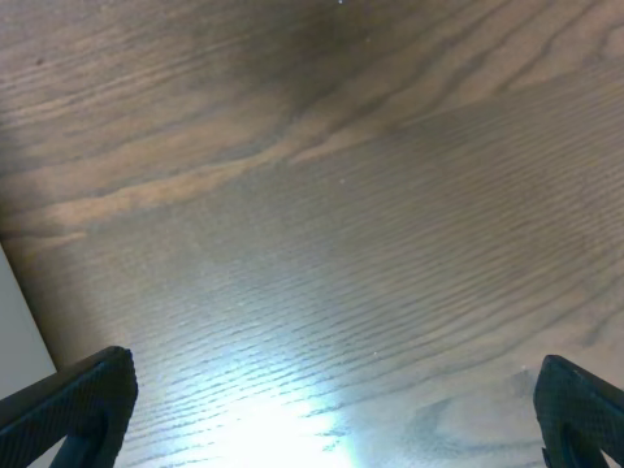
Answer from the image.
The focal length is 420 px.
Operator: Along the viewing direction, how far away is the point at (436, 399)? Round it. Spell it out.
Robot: eleven inches
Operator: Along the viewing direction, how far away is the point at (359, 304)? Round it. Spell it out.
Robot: eleven inches
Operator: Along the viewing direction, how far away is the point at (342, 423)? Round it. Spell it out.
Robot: eleven inches
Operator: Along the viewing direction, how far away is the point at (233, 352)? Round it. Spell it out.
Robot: eleven inches
